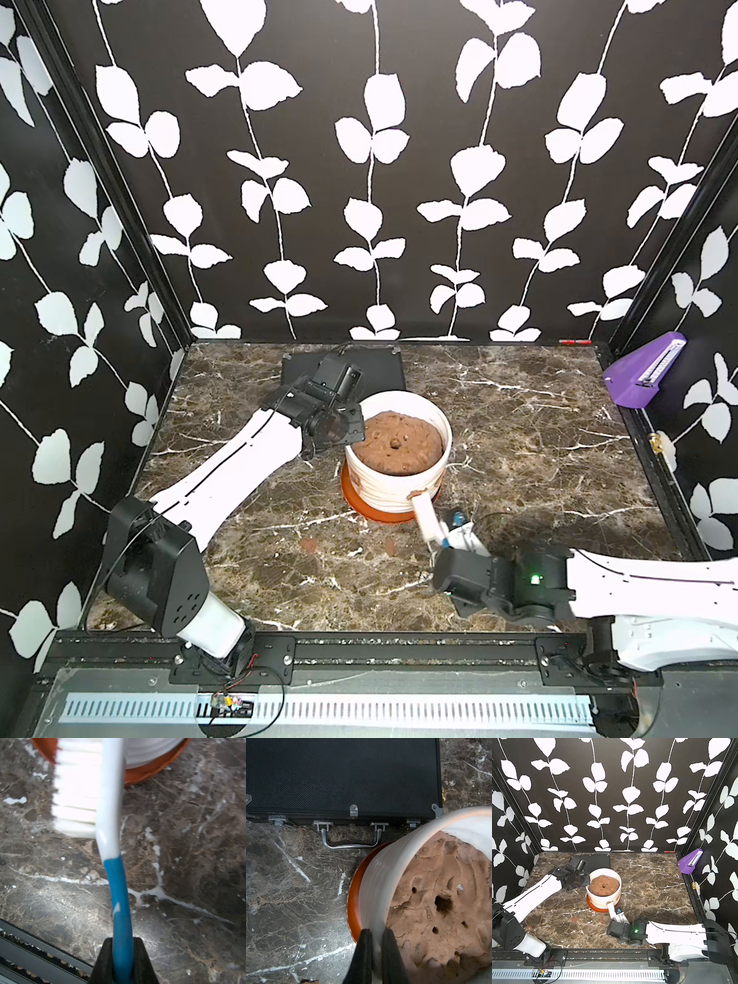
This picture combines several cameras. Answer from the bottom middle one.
How far do the arm's fingertips sit from the lumpy brown mass near (449, 908)? [centimetres] No need to be exact. Number only.
8
Need the vertical delta between the gripper's pointing axis and the flat black case near (332, 774) in tool coordinates. [centimetres] No need to be exact. Number only. Count down as positive.
-10
Align with the flat black case near (332, 774): left or right?
left
Along the direction of approach, how far does the flat black case near (332, 774) lie ahead of the tips? [centimetres] No need to be exact. Number only.
16
